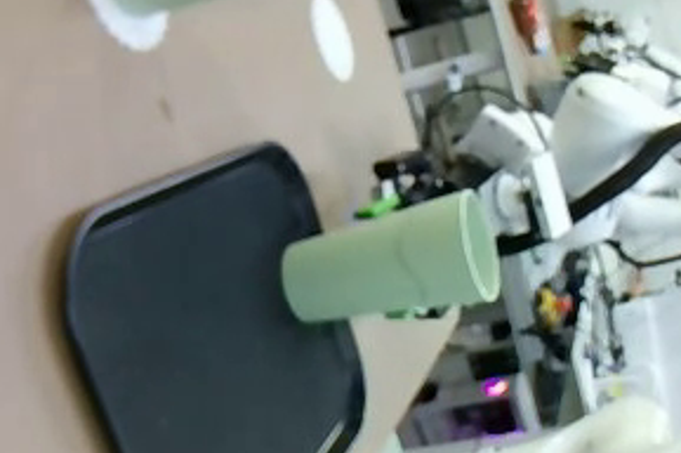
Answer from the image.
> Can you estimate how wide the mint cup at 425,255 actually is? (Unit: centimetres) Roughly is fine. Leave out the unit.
7
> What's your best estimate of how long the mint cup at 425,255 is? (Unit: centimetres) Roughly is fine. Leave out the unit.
17
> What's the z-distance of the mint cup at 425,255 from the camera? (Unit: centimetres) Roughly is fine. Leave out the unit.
63
